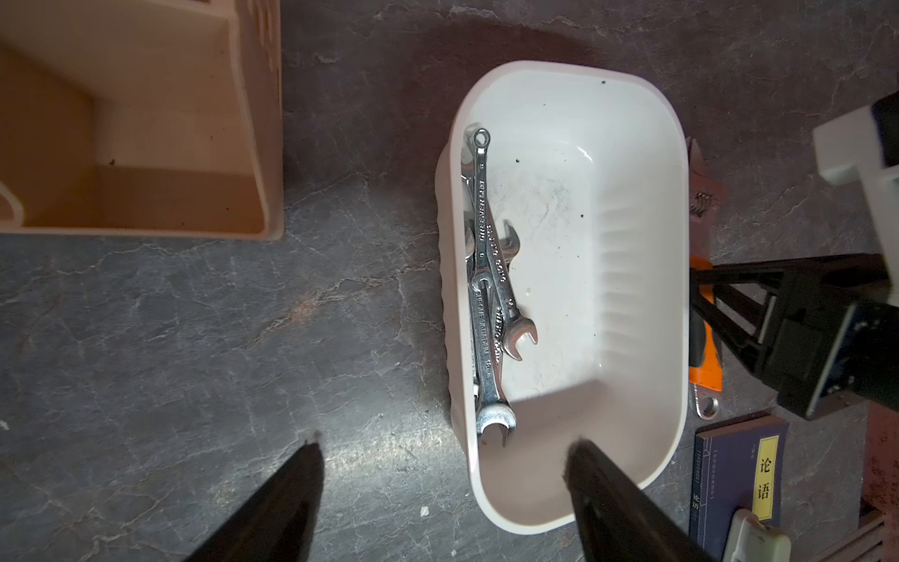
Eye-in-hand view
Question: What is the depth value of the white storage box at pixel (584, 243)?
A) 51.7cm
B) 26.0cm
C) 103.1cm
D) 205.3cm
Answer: B) 26.0cm

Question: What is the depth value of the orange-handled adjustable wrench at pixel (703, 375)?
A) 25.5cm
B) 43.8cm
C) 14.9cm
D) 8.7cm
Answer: A) 25.5cm

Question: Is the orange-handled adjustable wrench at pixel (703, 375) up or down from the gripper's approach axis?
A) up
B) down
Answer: B) down

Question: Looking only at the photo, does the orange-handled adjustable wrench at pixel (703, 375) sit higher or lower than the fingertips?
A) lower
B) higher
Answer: B) higher

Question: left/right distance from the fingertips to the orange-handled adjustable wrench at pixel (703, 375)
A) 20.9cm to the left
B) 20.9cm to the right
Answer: B) 20.9cm to the right

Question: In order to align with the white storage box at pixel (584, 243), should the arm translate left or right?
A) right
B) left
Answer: A) right

